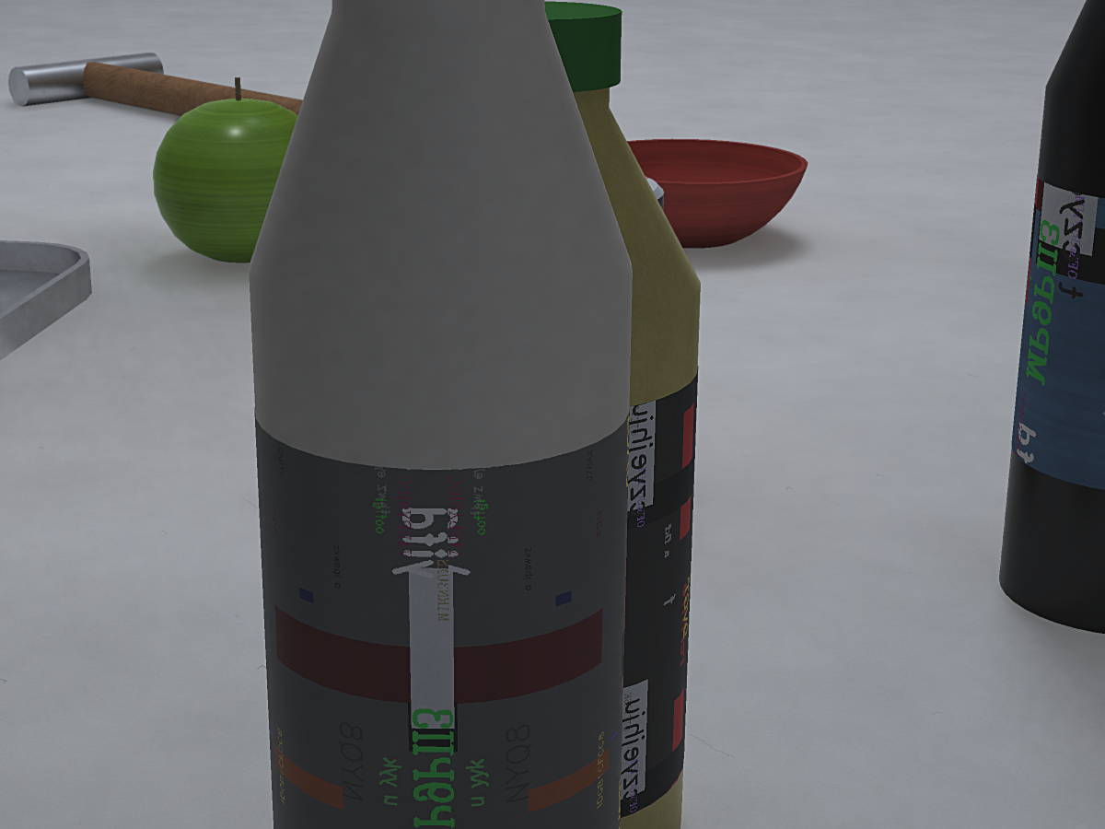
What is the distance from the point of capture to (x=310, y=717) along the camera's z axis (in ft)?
0.946

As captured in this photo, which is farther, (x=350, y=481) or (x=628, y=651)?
(x=628, y=651)

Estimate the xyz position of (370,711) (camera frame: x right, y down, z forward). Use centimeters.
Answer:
(-2.8, 4.6, 28.1)

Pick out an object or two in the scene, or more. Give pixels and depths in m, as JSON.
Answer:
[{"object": "bowl", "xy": [719, 203], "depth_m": 0.852}]

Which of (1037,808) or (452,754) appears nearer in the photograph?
(452,754)

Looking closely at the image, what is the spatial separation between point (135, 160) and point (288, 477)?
2.776 feet

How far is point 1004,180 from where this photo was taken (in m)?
1.049

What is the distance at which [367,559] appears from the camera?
0.273 m

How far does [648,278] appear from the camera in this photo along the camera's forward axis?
1.104 feet

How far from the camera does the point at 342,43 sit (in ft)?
0.873

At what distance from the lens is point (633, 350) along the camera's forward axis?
334 millimetres

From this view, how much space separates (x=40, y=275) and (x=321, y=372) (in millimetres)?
583

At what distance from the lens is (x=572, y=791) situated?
11.57 inches

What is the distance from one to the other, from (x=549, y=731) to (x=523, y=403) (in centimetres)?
5.5

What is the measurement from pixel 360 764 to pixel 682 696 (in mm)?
107

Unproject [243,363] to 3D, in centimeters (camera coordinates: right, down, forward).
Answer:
(-11.8, -2.0, 70.3)

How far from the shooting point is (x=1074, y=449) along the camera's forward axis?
1.551 feet

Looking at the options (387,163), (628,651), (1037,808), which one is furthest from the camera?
(1037,808)
